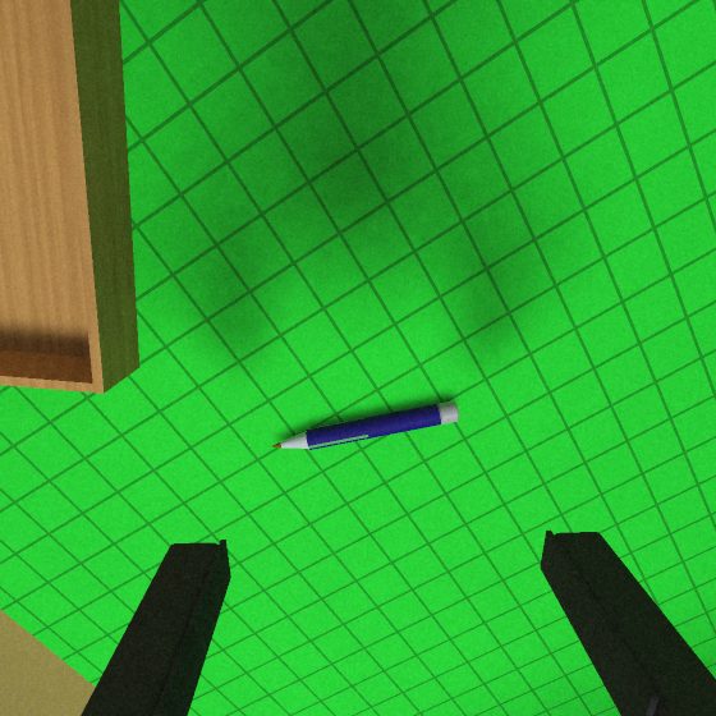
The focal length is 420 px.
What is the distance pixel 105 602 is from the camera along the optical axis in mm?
230

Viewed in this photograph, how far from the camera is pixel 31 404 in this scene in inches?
7.56

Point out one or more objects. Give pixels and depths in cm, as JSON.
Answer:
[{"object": "pen", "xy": [373, 426], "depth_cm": 19.2}]

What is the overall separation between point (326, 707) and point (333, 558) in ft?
0.39

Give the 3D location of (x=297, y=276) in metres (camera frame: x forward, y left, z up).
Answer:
(0.178, 0.026, 0.035)

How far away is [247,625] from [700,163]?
0.32 m

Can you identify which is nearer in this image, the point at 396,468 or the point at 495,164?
the point at 495,164

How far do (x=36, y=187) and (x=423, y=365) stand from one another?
0.566 feet

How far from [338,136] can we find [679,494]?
0.807 feet

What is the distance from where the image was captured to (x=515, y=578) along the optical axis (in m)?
0.23

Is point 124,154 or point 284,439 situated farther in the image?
point 284,439

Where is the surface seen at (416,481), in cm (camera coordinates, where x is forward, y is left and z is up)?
(21.3, -3.0, -6.3)

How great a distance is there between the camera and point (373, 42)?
0.15 m

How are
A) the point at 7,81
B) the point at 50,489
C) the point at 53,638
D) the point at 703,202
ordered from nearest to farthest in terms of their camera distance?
the point at 7,81 → the point at 703,202 → the point at 50,489 → the point at 53,638

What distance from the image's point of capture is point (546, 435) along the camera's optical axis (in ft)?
0.68

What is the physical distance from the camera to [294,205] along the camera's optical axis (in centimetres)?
16.9

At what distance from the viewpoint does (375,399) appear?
0.20m

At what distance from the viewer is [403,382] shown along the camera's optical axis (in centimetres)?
19.6
